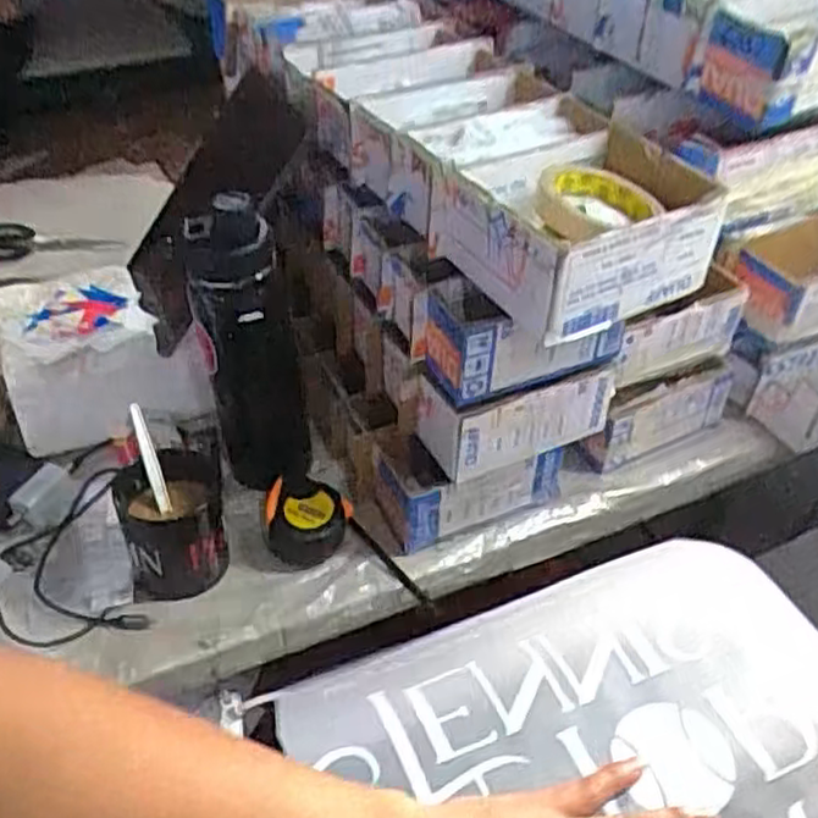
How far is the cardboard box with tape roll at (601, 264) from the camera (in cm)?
62.5
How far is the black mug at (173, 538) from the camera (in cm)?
71.0
